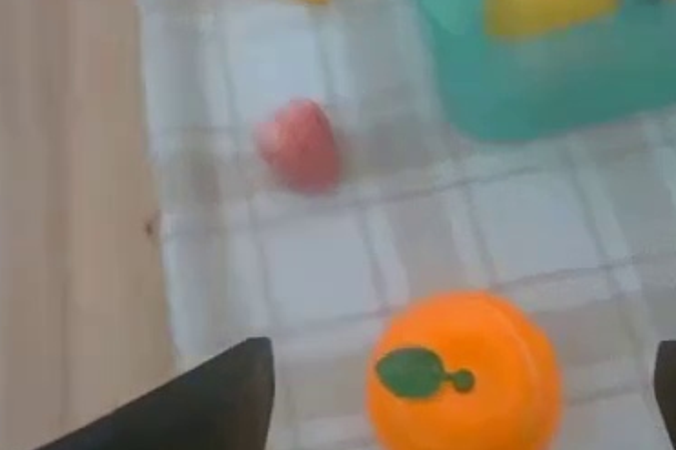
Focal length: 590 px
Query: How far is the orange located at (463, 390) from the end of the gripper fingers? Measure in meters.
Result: 0.031 m.
